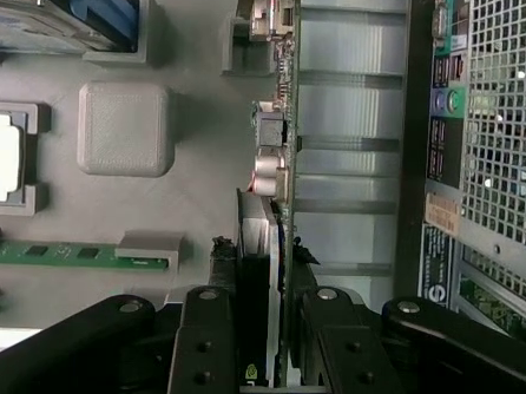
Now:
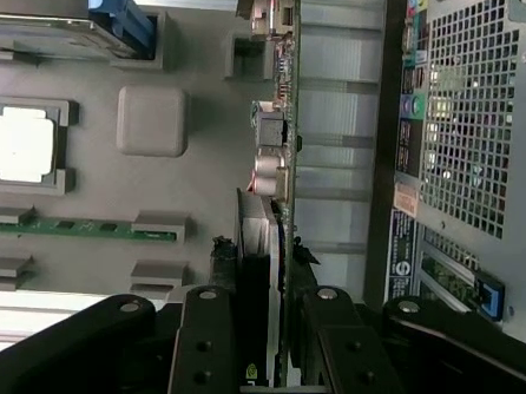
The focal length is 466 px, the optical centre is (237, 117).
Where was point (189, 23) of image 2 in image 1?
[179, 8]
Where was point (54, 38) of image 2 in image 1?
[2, 23]
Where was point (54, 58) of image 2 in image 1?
[20, 53]
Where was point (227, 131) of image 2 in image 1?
[226, 136]
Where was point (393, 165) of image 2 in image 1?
[423, 173]
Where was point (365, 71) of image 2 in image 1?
[386, 62]
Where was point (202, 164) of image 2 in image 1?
[197, 175]
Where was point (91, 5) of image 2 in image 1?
out of view
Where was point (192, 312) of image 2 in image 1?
on the gripper
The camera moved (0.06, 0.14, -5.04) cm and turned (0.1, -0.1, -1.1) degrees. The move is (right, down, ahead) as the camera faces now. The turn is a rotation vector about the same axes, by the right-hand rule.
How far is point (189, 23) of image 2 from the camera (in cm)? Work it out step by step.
Match in image 1: (179, 8)
Lens distortion: small
Without the rotation = (179, 8) rotated by (-0.1, 0.1, 1.1) degrees = (182, 8)
Disparity in y = 8 − 23 = -15 px
Pixels from centre = 8 − 117 = -109 px
Depth = (focal length × move down − pixels from centre × move ahead) / disparity = (466 × 0.14 − (-109) × (-5.04)) / (-15) = (65.24 − 549.36) / (-15) = -484.12 / (-15) = 32.3 cm
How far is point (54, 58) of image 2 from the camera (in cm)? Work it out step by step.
Match in image 1: (20, 53)
Lens distortion: small
Without the rotation = (20, 53) rotated by (-0.1, 0.1, 1.1) degrees = (22, 50)
Disparity in x = 22 − 54 = -32 px
Pixels from centre = 22 − 237 = -215 px
Depth = (focal length × move right − pixels from centre × move ahead) / disparity = (466 × 0.06 − (-215) × (-5.04)) / (-32) = (27.96 − 1083.6) / (-32) = -1055.64 / (-32) = 33.0 cm
